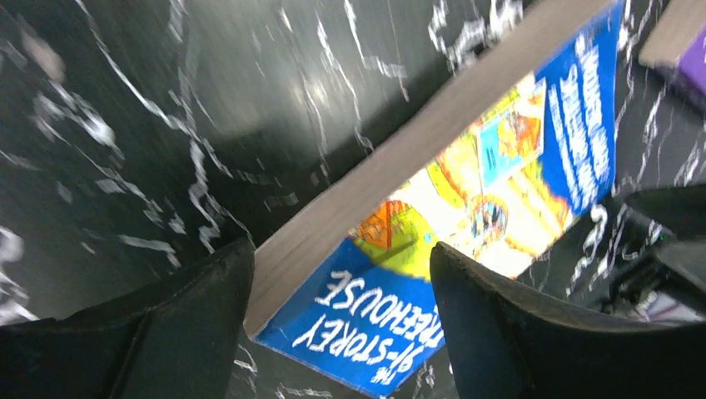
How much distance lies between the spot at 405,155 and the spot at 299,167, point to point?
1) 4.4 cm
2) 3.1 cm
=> 1
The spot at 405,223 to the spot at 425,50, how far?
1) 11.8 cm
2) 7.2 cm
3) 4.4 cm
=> 2
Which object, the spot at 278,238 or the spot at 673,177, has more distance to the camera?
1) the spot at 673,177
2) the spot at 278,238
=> 1
